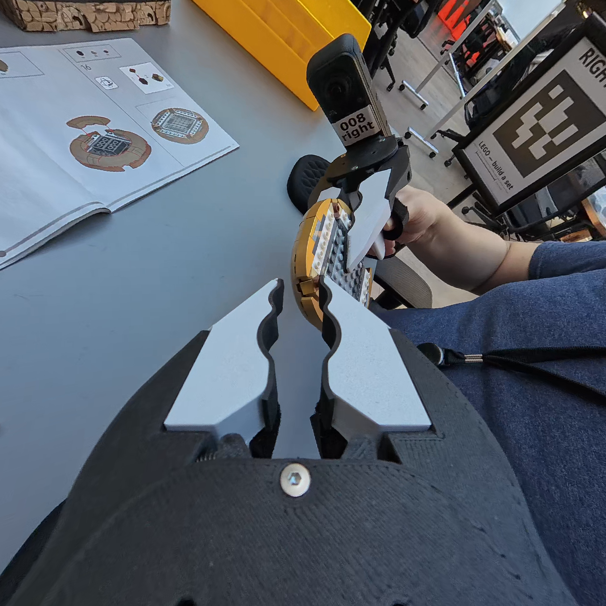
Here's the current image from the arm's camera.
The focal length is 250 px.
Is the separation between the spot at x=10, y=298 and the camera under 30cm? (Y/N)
Y
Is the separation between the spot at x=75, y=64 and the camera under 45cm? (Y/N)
Y
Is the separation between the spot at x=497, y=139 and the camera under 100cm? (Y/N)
Y
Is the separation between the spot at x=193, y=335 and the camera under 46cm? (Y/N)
Y
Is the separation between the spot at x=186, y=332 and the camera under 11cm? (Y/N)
N
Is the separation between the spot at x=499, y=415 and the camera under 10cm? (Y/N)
N
